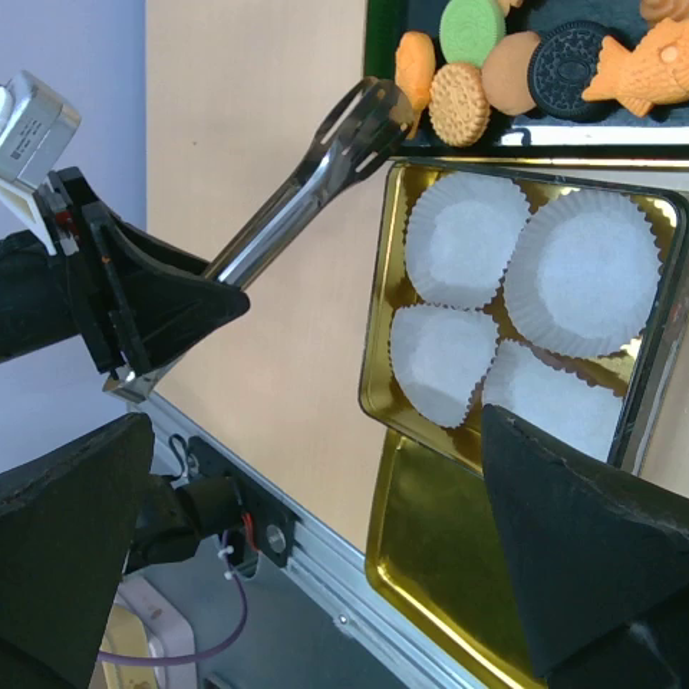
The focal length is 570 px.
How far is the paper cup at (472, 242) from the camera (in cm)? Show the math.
Actual span ≈ 7.0 cm
Endpoints: (411, 216), (509, 258)
Span in pixels = √((509 - 411)² + (258 - 216)²) = 107 px
Distance = focal length × actual span / span in pixels = 570 × 7.0 / 107 = 37.3 cm
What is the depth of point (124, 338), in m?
0.30
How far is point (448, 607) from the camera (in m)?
0.44
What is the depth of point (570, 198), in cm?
29.7
